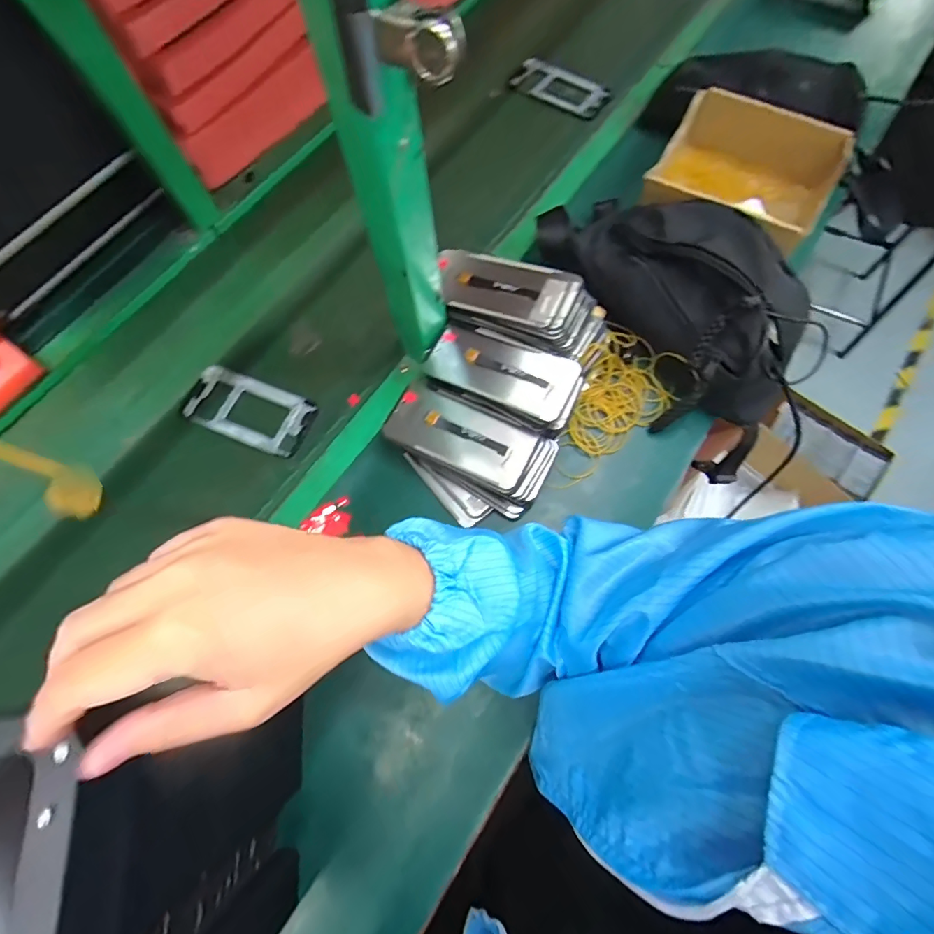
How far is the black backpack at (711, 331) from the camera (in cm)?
52.4
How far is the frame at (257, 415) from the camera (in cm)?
54.9
